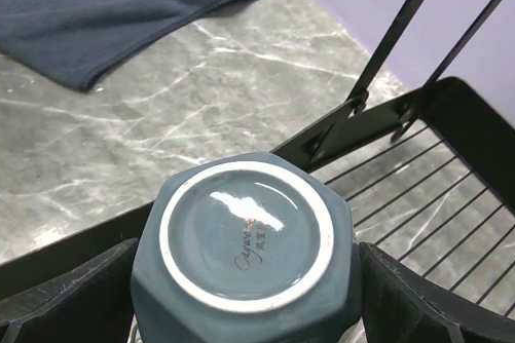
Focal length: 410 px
- After a vertical flip (top swapped with bottom), which half of the image would the part of the dark blue cloth at (70,16) be in, left or right?
- left
- Would the part of the dark blue cloth at (70,16) survive a crop that discards the left half of the image?
- no
